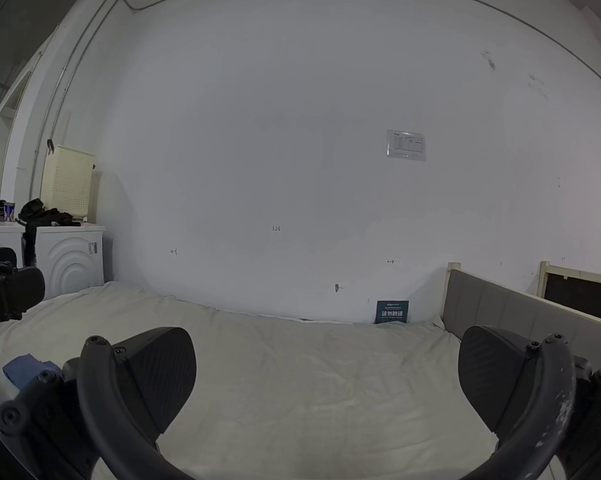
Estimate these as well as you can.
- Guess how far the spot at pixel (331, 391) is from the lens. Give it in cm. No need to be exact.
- approximately 61 cm
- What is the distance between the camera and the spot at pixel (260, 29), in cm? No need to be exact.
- approximately 117 cm
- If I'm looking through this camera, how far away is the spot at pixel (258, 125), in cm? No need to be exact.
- approximately 122 cm
